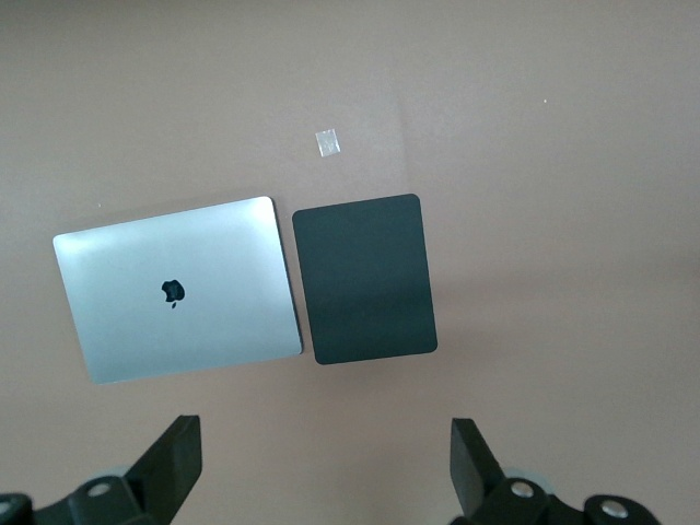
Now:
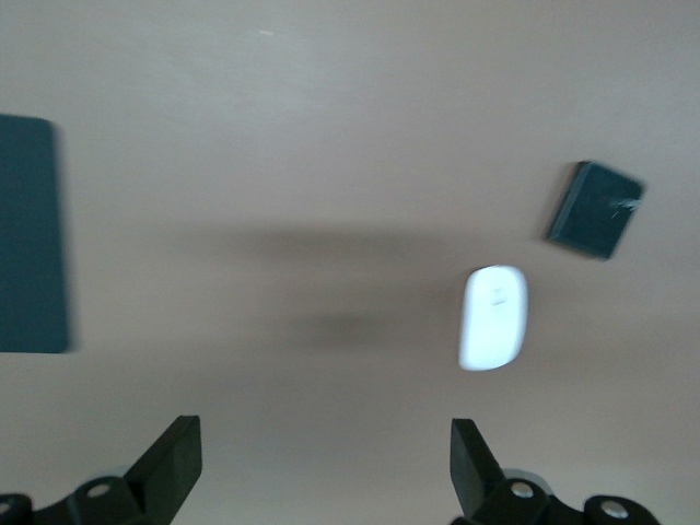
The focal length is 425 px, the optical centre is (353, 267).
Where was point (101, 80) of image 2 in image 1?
[441, 157]
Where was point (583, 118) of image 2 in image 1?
out of view
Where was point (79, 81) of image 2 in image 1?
[428, 161]
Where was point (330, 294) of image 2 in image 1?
[618, 273]
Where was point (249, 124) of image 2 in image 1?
[541, 160]
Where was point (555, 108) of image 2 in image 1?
out of view
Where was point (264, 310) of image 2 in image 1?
[568, 295]
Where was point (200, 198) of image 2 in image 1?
[513, 220]
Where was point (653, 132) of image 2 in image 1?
out of view
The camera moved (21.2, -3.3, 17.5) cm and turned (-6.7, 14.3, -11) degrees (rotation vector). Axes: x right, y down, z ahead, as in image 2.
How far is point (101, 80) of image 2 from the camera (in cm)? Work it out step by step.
Match in image 1: (441, 157)
Lens distortion: small
With the camera's turn undone = (441, 157) rotated by (6.7, -14.3, 11) degrees = (360, 115)
Parallax in x = 360 - 101 = 259 px
Pixels from centre = 360 - 353 = 7 px
Depth = (focal length * move right - pixels from centre * move ahead) / parallax = (425 * 21.2 - 7 * 17.5) / 259 = (9010 - 122.5) / 259 = 8887.5 / 259 = 34.3 cm
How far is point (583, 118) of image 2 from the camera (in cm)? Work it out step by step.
Match in image 1: out of view, so can't triangulate
Estimated depth ~ 39.7 cm
